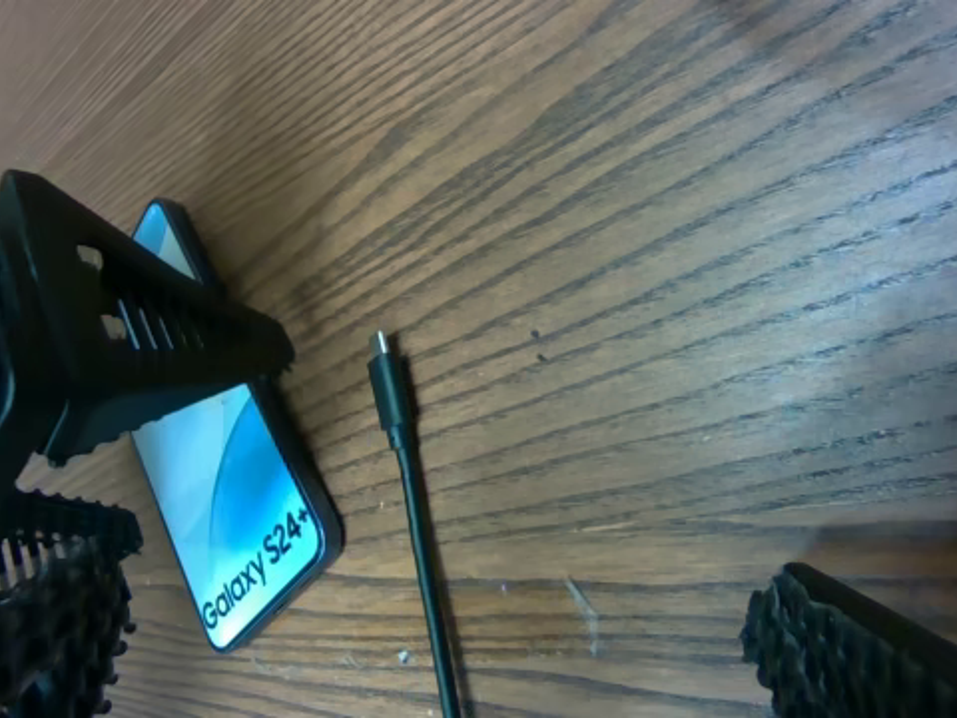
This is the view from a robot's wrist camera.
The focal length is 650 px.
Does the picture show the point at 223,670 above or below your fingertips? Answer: In the picture, the point at 223,670 is below the fingertips.
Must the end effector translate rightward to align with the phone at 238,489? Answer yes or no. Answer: No.
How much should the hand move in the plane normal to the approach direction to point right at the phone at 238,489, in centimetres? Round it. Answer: It's 7 centimetres left and 6 centimetres down in the gripper's frame.
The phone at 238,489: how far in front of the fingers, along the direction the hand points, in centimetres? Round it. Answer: 10 centimetres ahead.
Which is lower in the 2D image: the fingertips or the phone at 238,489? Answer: In the 2D image, the fingertips appear lower than the phone at 238,489.
